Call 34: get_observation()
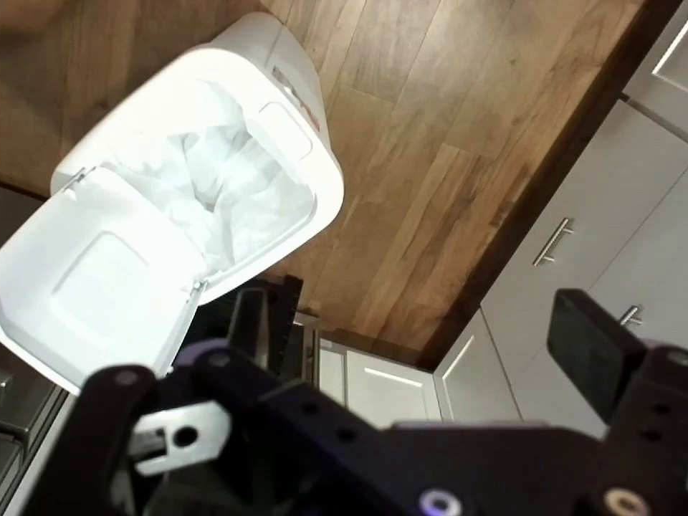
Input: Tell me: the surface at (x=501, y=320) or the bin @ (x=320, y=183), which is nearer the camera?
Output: It looks like the bin @ (x=320, y=183) is nearer.
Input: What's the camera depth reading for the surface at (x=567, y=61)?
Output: I'd estimate 4.0 ft.
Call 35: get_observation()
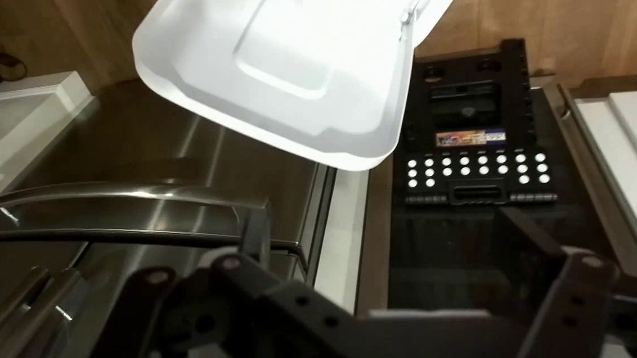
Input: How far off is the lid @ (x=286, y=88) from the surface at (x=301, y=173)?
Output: I get 1.5 ft.
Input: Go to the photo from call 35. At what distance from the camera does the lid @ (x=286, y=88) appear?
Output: The depth is 1.4 ft.
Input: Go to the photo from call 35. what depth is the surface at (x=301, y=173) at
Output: Depth: 2.8 ft.
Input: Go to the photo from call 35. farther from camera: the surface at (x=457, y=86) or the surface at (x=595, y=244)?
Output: The surface at (x=457, y=86) is the farther one.
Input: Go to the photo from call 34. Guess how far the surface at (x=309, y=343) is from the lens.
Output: 5.1 ft or so.
